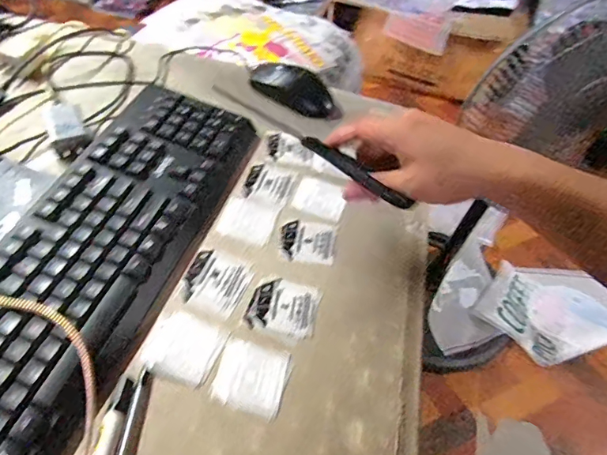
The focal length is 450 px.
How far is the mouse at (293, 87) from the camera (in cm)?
55.7
